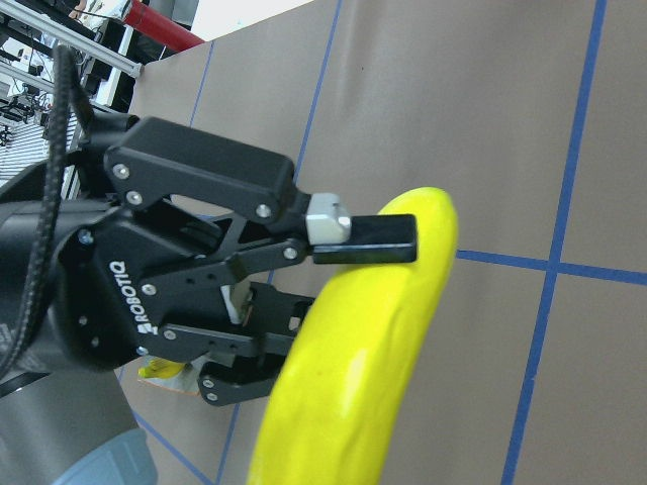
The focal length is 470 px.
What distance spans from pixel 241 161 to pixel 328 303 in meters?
0.06

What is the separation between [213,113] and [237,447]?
0.63 meters

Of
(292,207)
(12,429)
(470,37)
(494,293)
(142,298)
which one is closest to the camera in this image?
(292,207)

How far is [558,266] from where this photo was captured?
1.409ft

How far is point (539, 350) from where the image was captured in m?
0.42

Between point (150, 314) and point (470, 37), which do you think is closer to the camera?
point (150, 314)

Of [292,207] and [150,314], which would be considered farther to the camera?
[150,314]

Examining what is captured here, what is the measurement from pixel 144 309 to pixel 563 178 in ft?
1.35

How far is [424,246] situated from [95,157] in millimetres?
132

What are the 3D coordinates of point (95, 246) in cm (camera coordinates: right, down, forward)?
(-7.7, 0.2, 15.6)

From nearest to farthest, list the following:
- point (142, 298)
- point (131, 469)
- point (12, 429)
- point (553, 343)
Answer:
point (142, 298) < point (12, 429) < point (131, 469) < point (553, 343)

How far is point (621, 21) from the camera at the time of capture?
438 mm

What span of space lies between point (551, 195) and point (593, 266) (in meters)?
0.08

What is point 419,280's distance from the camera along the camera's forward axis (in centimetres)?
14.8

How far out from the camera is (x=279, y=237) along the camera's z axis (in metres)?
0.15

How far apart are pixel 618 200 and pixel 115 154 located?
16.37 inches

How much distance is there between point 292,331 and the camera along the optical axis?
0.593ft

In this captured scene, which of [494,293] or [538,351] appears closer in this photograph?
[538,351]

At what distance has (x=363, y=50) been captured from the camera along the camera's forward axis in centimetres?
68.1

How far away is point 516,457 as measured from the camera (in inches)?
16.41

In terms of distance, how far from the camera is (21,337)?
0.16 metres

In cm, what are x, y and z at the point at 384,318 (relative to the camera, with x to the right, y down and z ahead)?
(1.8, 2.4, 14.2)

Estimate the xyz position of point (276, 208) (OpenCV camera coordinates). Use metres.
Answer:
(-0.014, -0.009, 0.137)
